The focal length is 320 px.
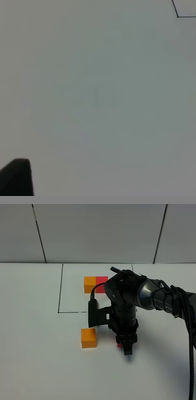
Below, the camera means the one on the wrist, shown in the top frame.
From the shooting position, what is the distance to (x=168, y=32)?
1.388 feet

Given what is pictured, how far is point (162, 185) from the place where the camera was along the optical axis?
0.940 feet

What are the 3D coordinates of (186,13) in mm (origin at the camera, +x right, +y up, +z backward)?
(127, 121, -450)

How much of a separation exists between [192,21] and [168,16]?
0.035 metres

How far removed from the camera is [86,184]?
11.38 inches

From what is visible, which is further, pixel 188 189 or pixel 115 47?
pixel 115 47

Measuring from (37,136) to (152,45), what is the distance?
0.616 ft

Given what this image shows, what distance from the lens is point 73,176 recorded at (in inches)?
11.57

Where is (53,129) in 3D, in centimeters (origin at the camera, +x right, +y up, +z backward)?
(-4.4, -3.2, -32.6)

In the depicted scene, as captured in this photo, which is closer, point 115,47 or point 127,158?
point 127,158

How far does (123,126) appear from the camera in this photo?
0.327 metres

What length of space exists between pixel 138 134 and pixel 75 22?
19.4cm

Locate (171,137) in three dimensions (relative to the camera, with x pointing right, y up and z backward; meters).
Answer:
(0.074, -0.039, -0.318)

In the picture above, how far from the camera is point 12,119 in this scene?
33.5cm

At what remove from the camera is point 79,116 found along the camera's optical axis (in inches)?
13.23

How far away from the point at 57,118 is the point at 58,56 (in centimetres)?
9.5

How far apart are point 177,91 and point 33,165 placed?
0.172 meters

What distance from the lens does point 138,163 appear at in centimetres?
30.1

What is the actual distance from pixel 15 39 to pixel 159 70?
0.186 m

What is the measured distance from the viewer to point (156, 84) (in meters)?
0.364
